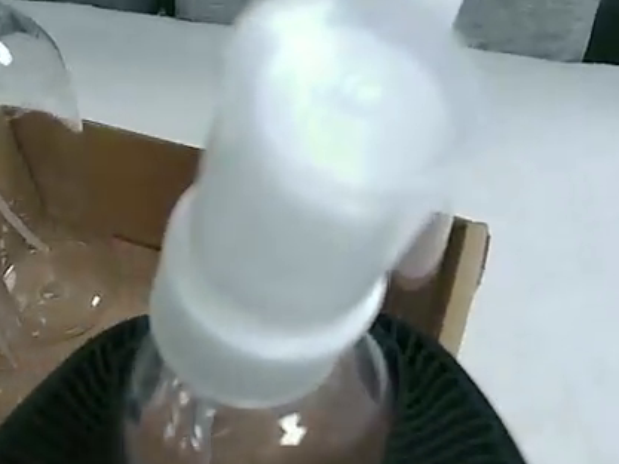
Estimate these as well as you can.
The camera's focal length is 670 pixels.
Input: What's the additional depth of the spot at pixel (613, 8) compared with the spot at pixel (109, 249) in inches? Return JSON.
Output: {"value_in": 3.4}
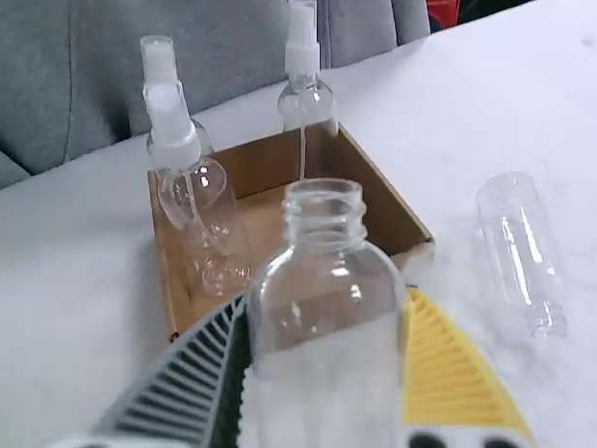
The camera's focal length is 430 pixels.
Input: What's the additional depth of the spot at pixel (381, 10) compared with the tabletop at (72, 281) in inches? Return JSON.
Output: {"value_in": 5.5}
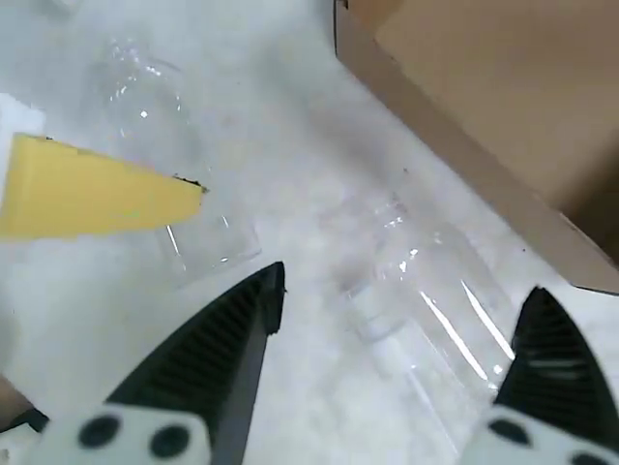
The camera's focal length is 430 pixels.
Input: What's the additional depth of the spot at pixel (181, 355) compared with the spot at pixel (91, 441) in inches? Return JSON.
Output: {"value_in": 1.0}
